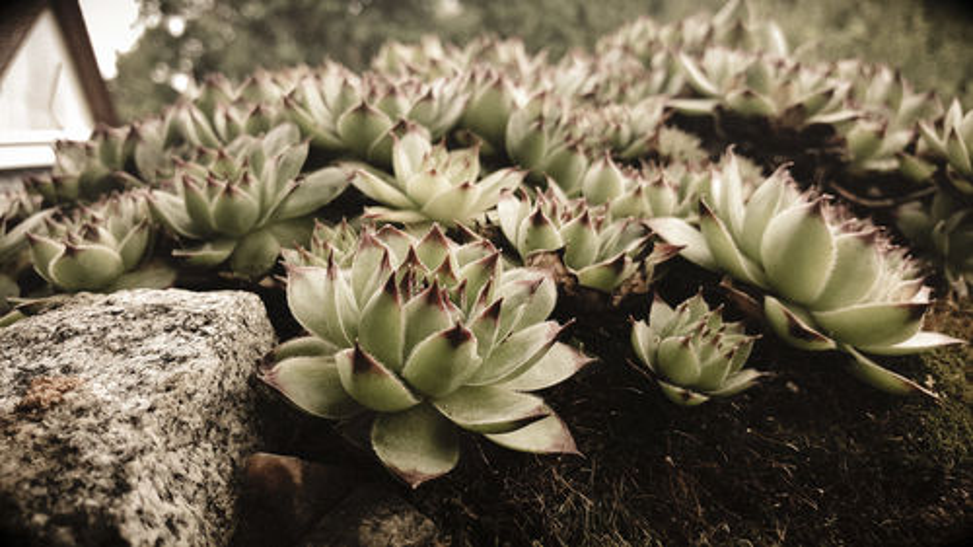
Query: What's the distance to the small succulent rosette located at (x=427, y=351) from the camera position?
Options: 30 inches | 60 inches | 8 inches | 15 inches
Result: 8 inches
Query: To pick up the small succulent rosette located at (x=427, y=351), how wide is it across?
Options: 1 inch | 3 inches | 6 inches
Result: 3 inches
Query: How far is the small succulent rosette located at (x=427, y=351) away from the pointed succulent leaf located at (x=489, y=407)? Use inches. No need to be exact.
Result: 1 inch
